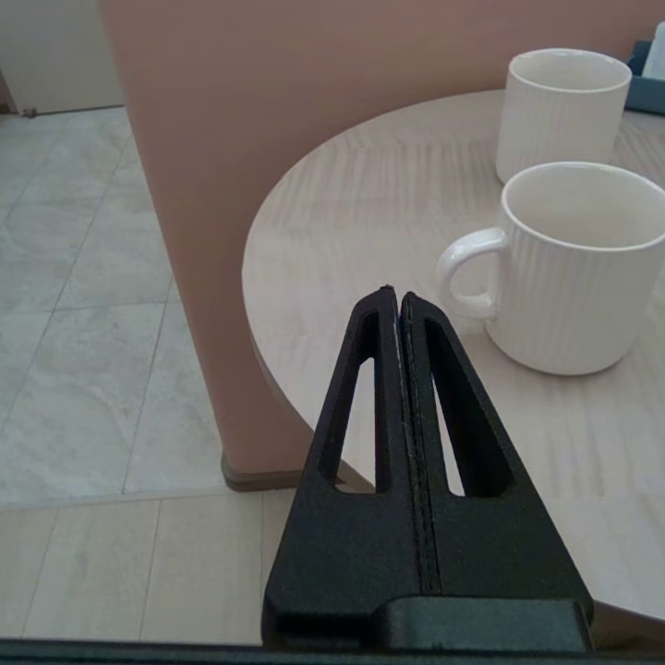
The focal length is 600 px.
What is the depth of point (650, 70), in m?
0.582
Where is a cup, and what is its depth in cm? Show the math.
Position in the image: (560, 110)
Endpoints: (501, 109), (617, 128)
Size in the image = √((617 − 501)² + (128 − 109)²) = 118 px
Real size ≈ 8.8 cm
Distance = focal length × real size / size in the image = 600 × 8.8 / 118 = 44.7 cm
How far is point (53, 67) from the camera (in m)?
2.220
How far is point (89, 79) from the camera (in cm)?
224.5
